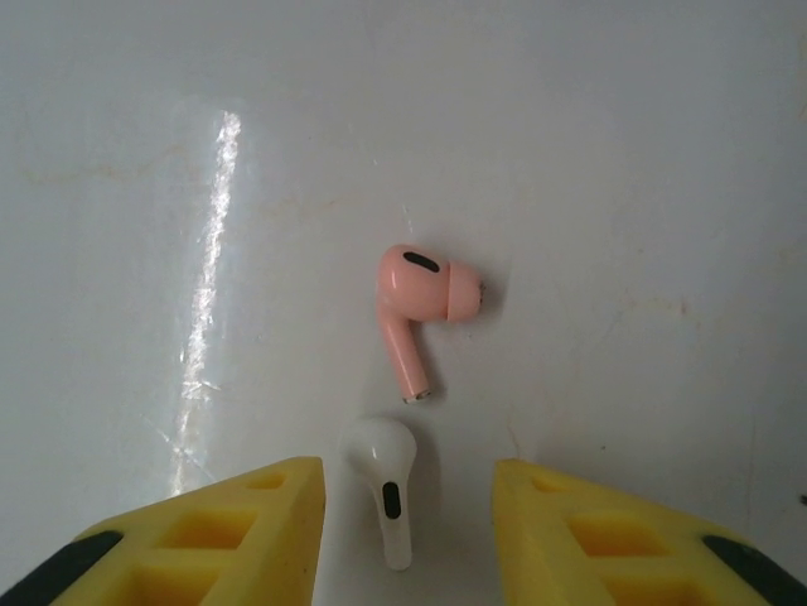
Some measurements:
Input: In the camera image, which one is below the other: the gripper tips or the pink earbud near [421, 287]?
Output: the gripper tips
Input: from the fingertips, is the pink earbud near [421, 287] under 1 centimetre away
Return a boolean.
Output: false
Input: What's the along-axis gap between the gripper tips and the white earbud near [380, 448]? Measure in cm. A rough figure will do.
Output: 1 centimetre
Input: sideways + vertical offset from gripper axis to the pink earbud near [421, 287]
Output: 0.003 m to the right / 0.031 m up
